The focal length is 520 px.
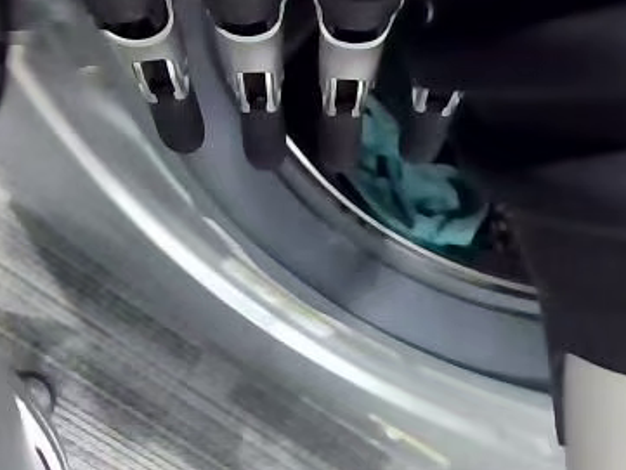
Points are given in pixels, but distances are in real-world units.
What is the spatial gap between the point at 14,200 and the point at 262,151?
513 millimetres

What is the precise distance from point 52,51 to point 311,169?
5.75 inches

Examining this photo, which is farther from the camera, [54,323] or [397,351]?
[54,323]

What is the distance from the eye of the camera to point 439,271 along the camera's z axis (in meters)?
0.33

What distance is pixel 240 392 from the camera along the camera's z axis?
0.61 meters

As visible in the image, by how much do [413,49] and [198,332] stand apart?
0.58 m

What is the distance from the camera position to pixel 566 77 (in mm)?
53

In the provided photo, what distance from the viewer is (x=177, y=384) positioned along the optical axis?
1.950 ft

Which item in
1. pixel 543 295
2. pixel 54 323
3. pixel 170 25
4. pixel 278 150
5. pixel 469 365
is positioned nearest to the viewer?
pixel 543 295

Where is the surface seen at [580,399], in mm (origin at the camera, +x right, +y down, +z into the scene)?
(48, 30, 91)

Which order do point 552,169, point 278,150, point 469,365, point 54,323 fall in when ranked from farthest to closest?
point 54,323 > point 469,365 > point 278,150 > point 552,169

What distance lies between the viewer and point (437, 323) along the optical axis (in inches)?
13.09

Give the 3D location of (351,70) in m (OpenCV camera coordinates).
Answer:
(0.009, -0.038, 0.123)

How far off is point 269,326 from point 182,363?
0.774ft

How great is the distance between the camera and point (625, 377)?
0.263 feet

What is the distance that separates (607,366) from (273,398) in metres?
0.57

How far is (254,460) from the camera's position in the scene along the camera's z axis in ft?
1.96

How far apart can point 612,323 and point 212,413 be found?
574mm

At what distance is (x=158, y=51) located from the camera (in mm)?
127

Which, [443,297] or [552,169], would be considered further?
[443,297]

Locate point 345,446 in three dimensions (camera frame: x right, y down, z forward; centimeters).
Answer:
(4.1, 25.4, 63.0)

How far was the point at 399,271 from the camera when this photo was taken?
13.88 inches

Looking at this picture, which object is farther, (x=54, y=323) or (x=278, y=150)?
(x=54, y=323)
